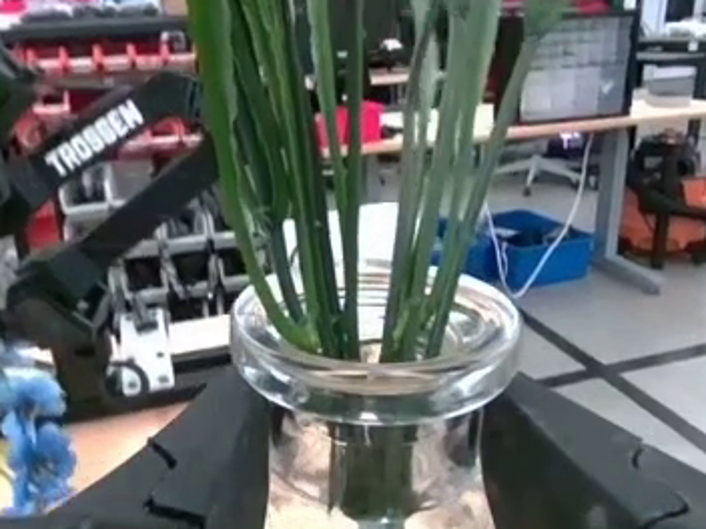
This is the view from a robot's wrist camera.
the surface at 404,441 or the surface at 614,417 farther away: the surface at 614,417
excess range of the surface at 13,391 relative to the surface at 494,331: 7.2 inches
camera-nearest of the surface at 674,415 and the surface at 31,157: the surface at 31,157
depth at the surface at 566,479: 2.9 inches
